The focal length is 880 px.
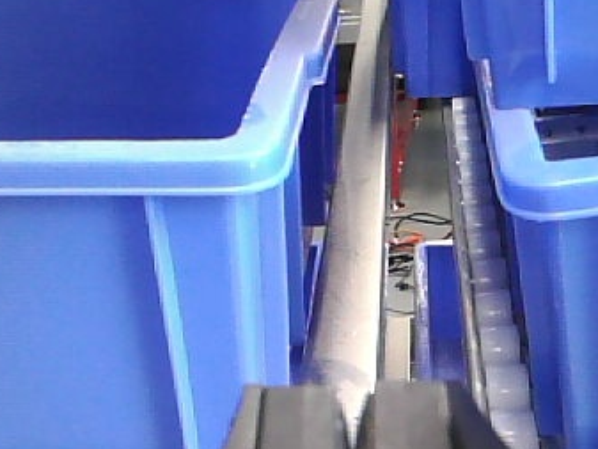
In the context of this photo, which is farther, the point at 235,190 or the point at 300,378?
the point at 300,378

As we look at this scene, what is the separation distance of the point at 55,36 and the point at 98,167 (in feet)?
1.177

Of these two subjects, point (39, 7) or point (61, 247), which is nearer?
point (61, 247)

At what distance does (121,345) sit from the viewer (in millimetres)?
345

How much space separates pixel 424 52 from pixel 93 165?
533 millimetres

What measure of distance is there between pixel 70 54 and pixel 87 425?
35.4 cm

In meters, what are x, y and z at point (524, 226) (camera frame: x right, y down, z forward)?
(0.089, 0.001, 0.340)

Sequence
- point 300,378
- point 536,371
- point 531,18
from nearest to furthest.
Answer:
point 531,18, point 536,371, point 300,378

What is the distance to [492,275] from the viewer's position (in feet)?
1.739

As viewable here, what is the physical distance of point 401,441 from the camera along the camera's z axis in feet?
0.328

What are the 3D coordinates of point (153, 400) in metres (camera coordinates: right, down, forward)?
(-0.058, 0.071, 0.357)

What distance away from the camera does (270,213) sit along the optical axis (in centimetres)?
34.3

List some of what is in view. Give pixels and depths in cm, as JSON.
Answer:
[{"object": "metal rail", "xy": [354, 252], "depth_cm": 53.2}]

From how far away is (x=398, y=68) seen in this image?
0.811 metres

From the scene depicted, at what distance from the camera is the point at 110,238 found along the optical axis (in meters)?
0.325

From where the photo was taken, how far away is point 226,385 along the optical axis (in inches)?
13.95

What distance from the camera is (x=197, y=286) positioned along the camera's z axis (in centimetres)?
33.4

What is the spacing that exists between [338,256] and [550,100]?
19.7cm
